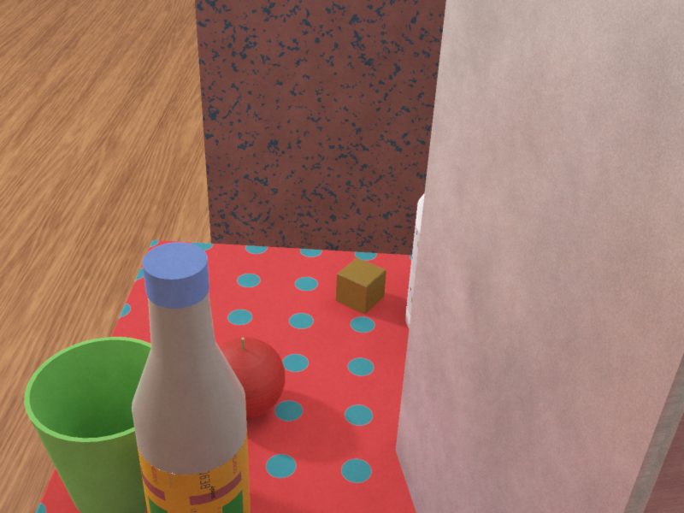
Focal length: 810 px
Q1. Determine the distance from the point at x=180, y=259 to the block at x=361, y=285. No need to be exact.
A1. It's about 33 centimetres.

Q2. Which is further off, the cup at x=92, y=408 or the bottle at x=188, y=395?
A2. Looks like the cup.

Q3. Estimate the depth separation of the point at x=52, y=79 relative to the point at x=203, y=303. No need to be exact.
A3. 225 centimetres more distance.

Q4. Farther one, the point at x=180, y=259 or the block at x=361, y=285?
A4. The block at x=361, y=285, it's more distant.

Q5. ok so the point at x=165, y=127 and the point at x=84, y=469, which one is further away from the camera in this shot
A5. The point at x=165, y=127, I'd say.

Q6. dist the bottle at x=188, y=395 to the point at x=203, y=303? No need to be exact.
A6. About 5 centimetres.

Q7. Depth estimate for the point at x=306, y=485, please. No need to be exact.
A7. Looks like 56 centimetres.

